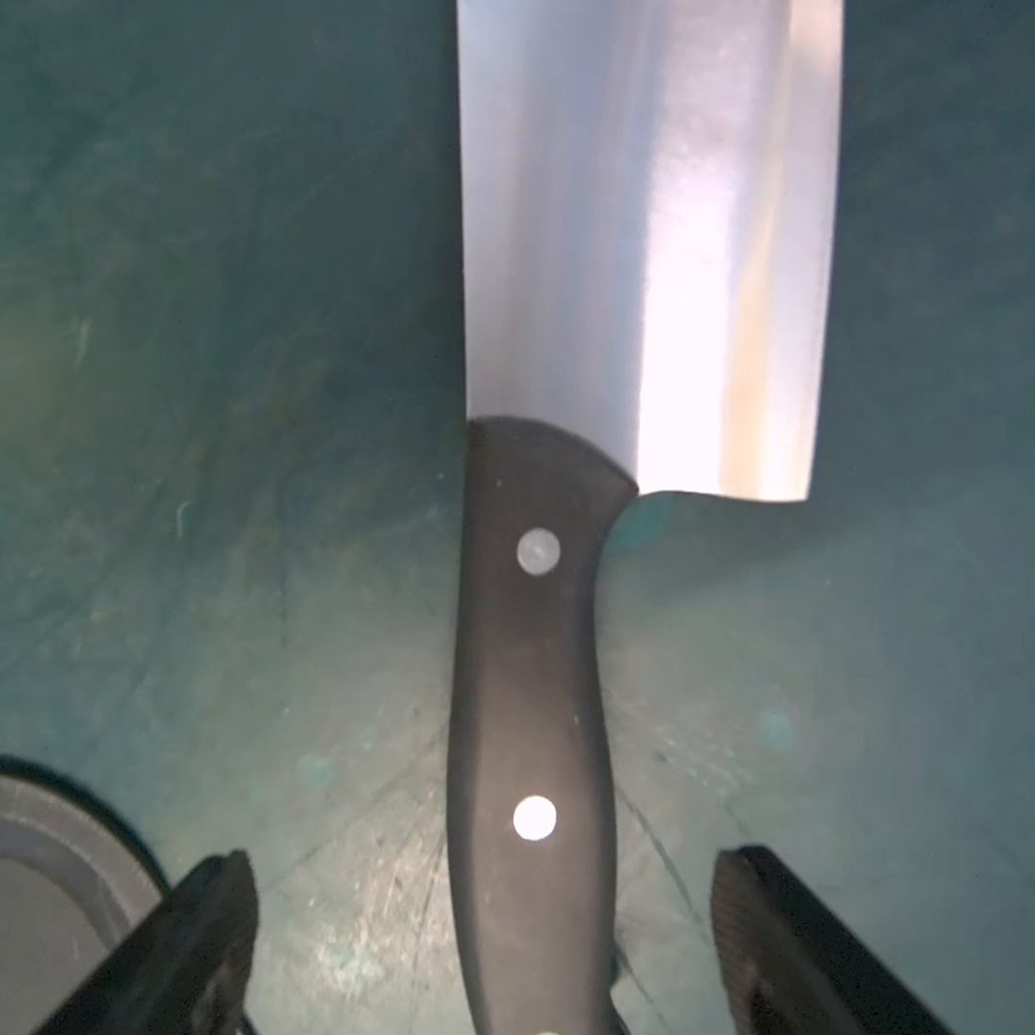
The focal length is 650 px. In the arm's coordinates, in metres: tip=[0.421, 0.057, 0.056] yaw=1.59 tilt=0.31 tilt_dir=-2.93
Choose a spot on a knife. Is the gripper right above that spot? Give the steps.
Knife: pixel (530, 744)
Going straight down, the gripper lands at: (502, 815)
Gap right in the picture ≈ 0.005 m
Gap up in the picture ≈ 0.013 m
Picture right, in the arm's axes = (cos(yaw), sin(yaw)) = (cos(1.59), sin(1.59)) = (-0.019, 1.000)
Picture up, in the arm's axes = (-sin(yaw), cos(yaw)) = (-1.000, -0.019)
Move = gap right × picture right + gap up × picture up = 0.005 × (-0.019, 1.000) + 0.013 × (-1.000, -0.019) = (-0.013, 0.005) m
Target = tip + move = (0.421, 0.057) + (-0.013, 0.005) = (0.408, 0.062) m
Distance to move = √((-0.013)² + 0.005²) = 0.014 m
Lined up (within 0.02 m)? 0.014 < 0.02, so yes
